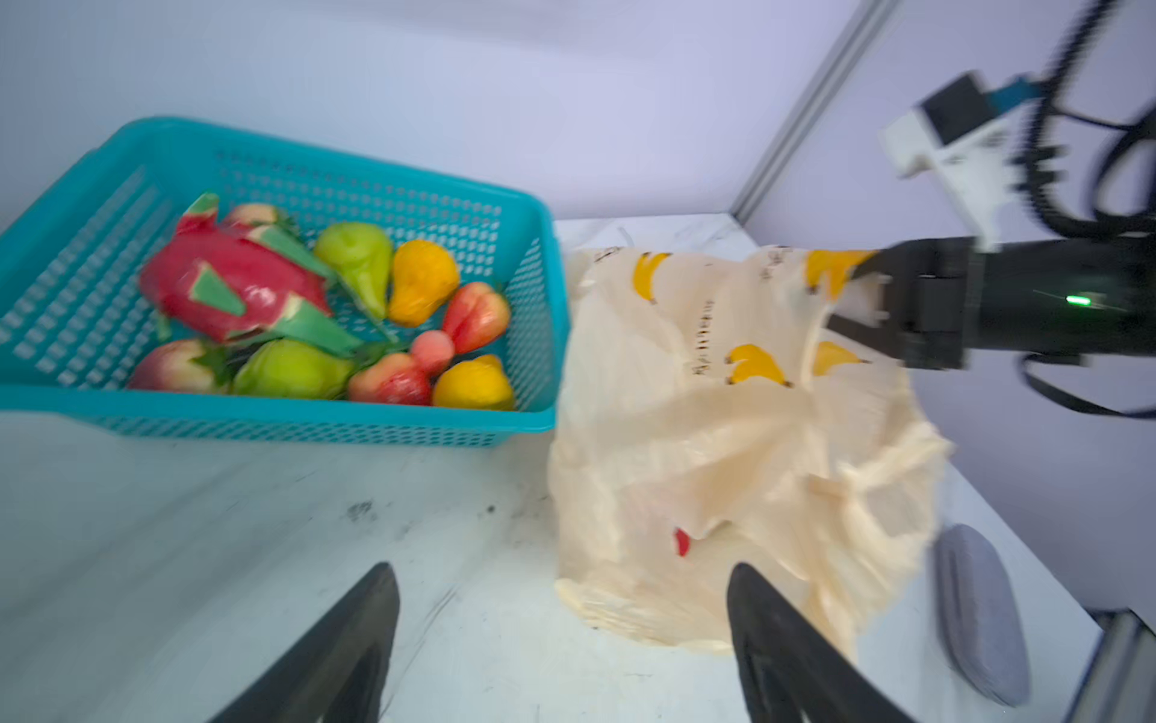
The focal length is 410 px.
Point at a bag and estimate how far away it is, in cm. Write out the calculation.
Position in the image: (748, 443)
Edge pixels: (555, 439), (944, 460)
Size in pixels = sqrt((944 - 555)^2 + (460 - 439)^2) = 390 px
True size: about 22.4 cm
Distance = focal length * true size / size in pixels = 410 * 22.4 / 390 = 23.5 cm
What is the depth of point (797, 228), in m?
0.74
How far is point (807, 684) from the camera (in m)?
0.07
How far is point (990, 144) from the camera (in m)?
0.22
